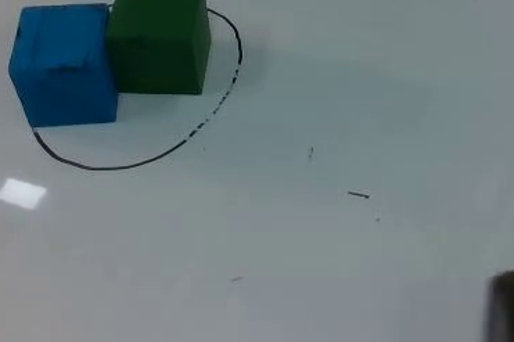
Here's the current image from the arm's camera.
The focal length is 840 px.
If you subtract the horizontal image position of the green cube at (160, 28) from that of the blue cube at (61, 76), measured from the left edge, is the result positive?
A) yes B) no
B
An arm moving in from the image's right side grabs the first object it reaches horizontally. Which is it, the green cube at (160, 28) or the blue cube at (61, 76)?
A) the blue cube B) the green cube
B
